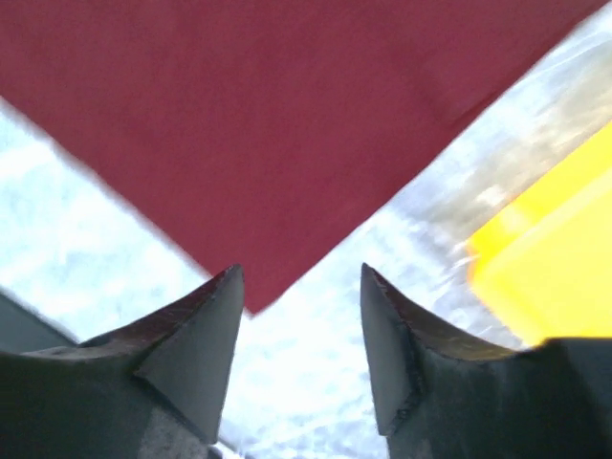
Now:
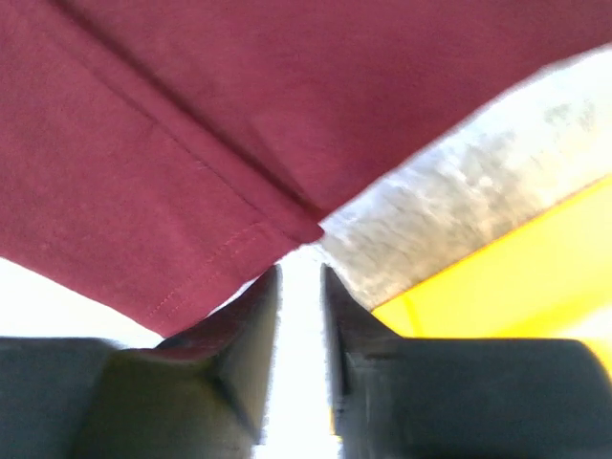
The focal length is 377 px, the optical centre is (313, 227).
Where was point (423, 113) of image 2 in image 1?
[517, 53]
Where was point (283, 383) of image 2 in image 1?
hidden
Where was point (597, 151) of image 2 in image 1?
out of view
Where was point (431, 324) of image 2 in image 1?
[544, 197]
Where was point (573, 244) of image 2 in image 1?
out of view
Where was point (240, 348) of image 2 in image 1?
on the gripper
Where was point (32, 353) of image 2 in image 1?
on the gripper
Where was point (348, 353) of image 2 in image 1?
on the gripper
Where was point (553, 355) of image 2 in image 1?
on the gripper
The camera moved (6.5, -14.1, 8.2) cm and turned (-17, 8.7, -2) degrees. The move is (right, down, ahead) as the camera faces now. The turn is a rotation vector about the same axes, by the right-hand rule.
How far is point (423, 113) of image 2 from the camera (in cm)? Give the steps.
Match in image 1: (517, 53)
Lens distortion: small
With the camera's turn undone = (517, 53) rotated by (17, -8.7, 2) degrees = (489, -80)
Parallax in y = -80 - 113 = -193 px
Pixels from centre = -80 - 227 = -307 px
Depth = (focal length × move down - pixels from centre × move ahead) / parallax = (377 × (-14.1) - (-307) × 8.2) / (-193) = (-5315.7 - (-2517.4)) / (-193) = -2798.3 / (-193) = 14.5 cm
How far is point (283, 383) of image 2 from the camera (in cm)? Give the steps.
Match in image 1: hidden, so can't triangulate
Estimated depth ≈ 27.3 cm
